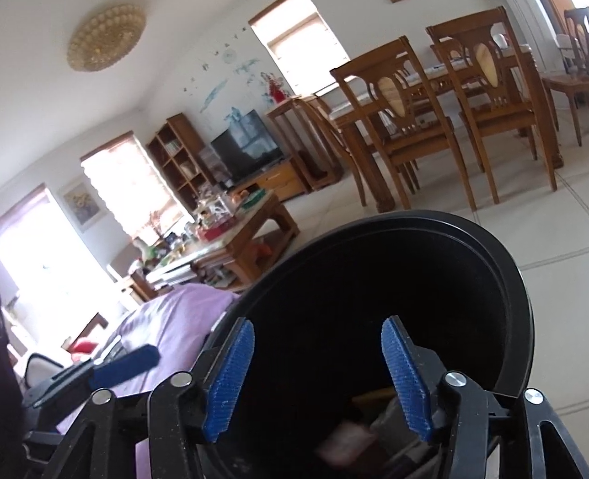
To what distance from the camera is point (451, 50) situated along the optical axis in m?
2.094

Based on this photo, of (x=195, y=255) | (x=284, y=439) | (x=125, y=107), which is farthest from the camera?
(x=125, y=107)

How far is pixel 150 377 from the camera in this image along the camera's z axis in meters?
0.277

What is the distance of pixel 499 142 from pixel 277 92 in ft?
7.687

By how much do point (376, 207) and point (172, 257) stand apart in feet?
6.079

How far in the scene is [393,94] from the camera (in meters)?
1.208

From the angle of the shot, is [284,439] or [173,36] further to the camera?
[173,36]

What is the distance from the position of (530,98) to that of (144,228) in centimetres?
453.3

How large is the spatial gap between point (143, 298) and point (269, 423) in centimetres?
328.3

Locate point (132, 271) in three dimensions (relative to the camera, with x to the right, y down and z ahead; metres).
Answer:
(-1.915, 0.339, 2.932)

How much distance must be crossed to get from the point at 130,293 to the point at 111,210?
4.524ft

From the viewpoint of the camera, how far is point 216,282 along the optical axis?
2277 millimetres

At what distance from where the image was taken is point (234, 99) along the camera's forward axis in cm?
355.5

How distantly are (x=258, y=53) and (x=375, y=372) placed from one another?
3796 millimetres

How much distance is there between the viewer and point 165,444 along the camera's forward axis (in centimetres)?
4.9

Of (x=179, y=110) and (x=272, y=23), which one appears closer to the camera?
(x=272, y=23)

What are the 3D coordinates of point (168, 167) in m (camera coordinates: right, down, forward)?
(-2.100, -1.220, 4.304)

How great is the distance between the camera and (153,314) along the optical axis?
0.464 metres

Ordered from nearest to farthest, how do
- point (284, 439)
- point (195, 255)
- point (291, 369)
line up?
point (284, 439) → point (291, 369) → point (195, 255)

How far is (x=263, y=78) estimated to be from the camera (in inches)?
127.82

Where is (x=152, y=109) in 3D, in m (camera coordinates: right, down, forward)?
(-2.488, -2.268, 4.099)

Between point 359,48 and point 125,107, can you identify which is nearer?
point 359,48

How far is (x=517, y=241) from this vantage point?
100.7cm
